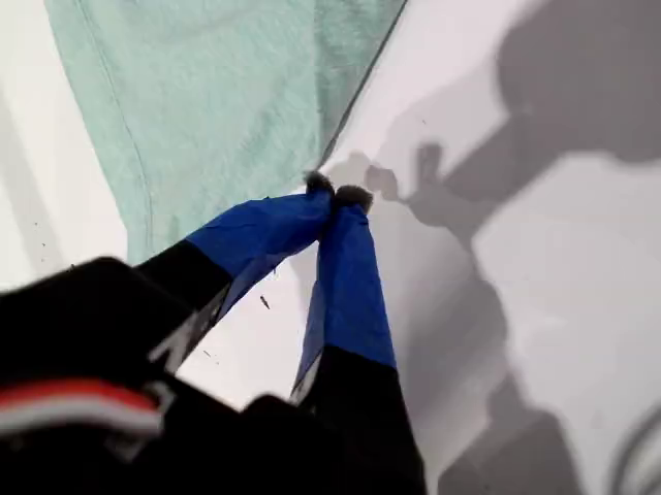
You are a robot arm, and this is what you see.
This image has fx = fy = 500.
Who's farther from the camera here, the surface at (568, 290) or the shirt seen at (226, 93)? The shirt seen at (226, 93)
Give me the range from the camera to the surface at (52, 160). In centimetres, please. 30.0 cm
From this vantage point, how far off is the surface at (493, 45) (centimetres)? 16.5 cm
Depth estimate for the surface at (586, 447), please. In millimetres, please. 169 mm
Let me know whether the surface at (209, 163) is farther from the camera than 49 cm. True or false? False
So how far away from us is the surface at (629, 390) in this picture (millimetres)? 160 mm
